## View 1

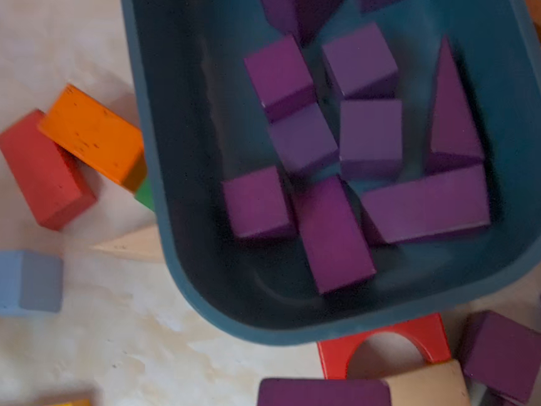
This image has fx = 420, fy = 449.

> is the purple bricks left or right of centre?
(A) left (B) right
(B) right
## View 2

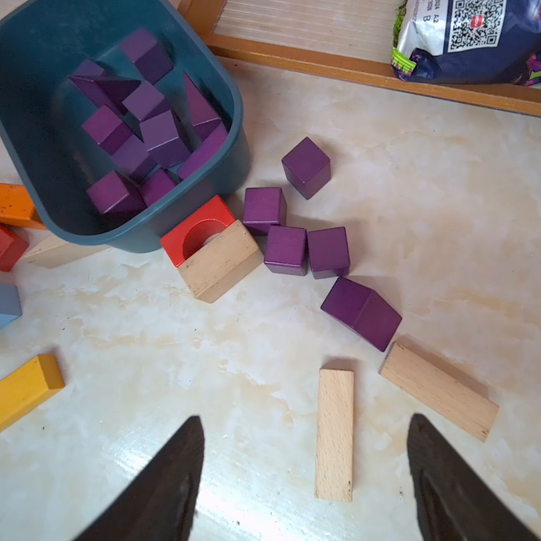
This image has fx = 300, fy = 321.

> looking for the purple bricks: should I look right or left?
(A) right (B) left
(A) right
